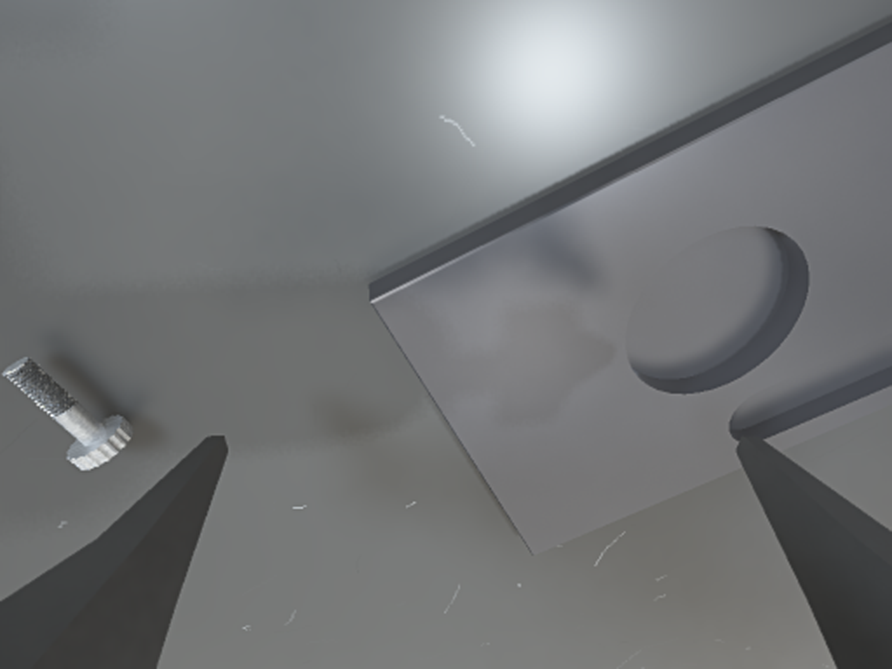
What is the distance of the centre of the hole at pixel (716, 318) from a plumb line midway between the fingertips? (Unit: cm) 7 cm.
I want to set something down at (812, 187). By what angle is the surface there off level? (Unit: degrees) 0 degrees.
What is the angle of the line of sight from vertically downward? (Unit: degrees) 33 degrees.
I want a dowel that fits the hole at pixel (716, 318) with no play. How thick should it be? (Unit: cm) 5 cm.
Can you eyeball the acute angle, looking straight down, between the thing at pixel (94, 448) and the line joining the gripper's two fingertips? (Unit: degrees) 68 degrees.
